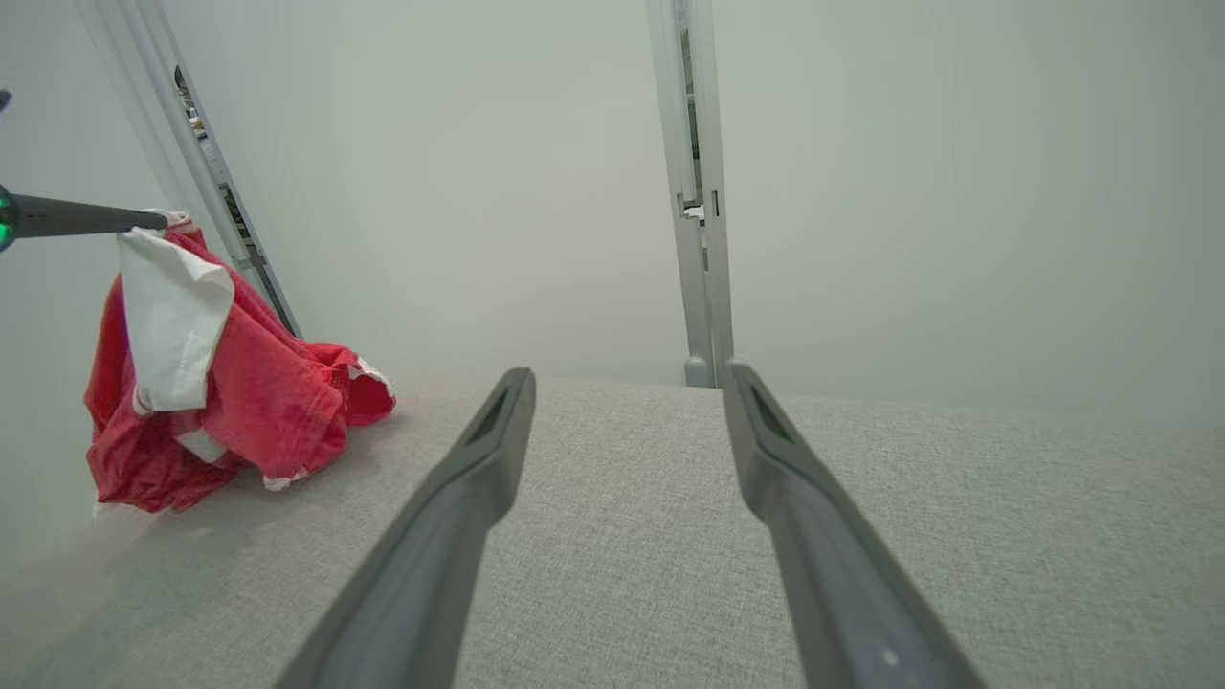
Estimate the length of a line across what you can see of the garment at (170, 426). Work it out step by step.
True span: about 19.7 cm
Opposite edges: (110, 501), (267, 307)
Apparent span = sqrt((267 - 110)^2 + (501 - 307)^2) = 250 px
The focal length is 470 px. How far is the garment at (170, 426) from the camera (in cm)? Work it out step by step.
Distance = focal length * true span / apparent span = 470 * 19.7 / 250 = 37.0 cm
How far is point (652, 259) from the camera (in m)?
0.746
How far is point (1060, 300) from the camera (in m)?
0.553
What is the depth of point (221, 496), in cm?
40.8
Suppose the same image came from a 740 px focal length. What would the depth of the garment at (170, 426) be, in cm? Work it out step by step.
Distance = focal length * true span / apparent span = 740 * 19.7 / 250 = 58.3 cm
